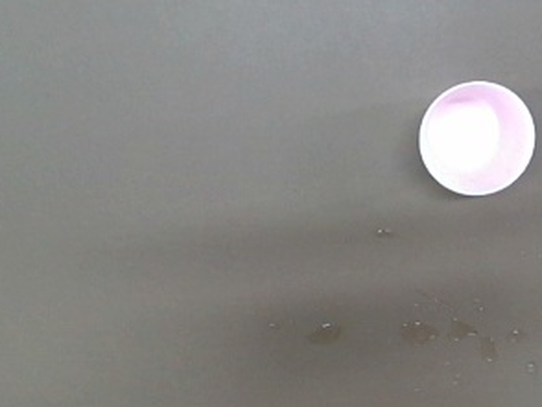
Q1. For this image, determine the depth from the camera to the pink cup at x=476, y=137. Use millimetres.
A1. Somewhere near 532mm.

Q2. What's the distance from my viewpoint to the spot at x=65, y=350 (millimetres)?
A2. Its depth is about 613mm.

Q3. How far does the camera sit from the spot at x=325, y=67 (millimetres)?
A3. About 544mm from the camera.

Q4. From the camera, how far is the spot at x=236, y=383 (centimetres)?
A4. Close to 59.9cm.

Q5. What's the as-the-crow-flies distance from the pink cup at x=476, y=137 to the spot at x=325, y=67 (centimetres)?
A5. Straight line: 12.8cm.

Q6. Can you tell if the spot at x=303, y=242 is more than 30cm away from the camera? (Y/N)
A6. Y.

